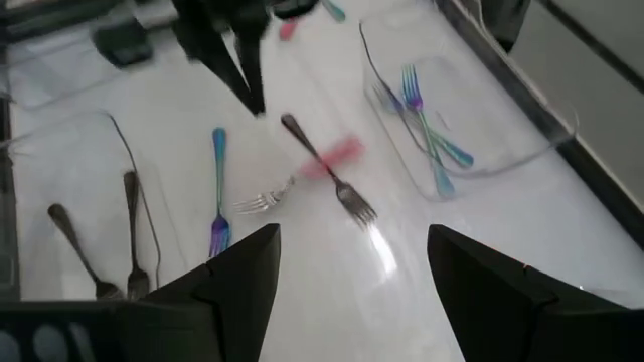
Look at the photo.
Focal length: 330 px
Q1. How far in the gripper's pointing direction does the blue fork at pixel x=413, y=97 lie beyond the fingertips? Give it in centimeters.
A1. 41.6 cm

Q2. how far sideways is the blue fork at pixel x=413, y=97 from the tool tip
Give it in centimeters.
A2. right: 12.1 cm

